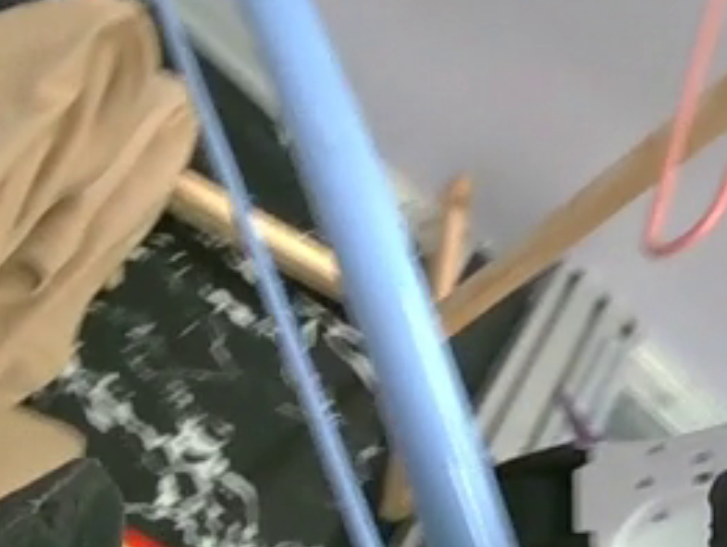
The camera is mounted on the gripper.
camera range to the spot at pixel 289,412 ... 65 cm.
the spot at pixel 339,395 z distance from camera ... 67 cm.
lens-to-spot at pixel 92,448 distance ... 57 cm.
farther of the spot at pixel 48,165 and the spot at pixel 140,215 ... The spot at pixel 140,215.
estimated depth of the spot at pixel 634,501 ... 49 cm.
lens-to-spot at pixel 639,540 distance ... 49 cm.
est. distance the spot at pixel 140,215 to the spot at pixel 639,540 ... 31 cm.
